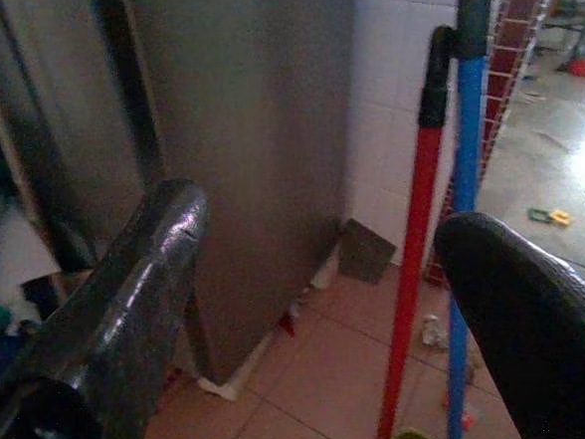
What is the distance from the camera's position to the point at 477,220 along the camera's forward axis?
92 mm

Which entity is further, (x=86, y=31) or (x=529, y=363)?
(x=86, y=31)

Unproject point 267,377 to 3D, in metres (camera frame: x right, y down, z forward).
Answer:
(-0.059, 0.368, 0.940)

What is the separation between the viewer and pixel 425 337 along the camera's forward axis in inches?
39.18

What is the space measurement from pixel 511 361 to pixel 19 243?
0.702m

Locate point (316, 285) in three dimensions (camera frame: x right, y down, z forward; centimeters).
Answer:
(6.9, 18.6, 114.5)

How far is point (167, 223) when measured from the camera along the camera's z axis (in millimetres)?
80

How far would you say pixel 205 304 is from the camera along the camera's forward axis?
2.283 ft

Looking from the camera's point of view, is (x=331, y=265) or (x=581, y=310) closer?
(x=581, y=310)

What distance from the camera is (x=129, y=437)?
6.5cm

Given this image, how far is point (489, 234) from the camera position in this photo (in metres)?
0.087

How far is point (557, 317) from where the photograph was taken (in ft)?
0.214

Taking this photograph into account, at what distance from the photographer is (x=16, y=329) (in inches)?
21.99

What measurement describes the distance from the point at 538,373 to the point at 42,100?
2.230 ft

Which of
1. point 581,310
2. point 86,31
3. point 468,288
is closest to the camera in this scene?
point 581,310

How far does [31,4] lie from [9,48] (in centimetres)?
11.0

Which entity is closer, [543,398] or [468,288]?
[543,398]

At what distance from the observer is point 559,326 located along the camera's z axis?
0.064 metres

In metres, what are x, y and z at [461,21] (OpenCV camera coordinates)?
(0.115, -0.135, 0.272)

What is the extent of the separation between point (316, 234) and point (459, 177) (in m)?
0.721

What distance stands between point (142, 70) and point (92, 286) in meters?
0.446

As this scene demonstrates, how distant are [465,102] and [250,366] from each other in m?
0.803

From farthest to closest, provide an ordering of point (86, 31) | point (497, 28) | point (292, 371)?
point (292, 371)
point (497, 28)
point (86, 31)
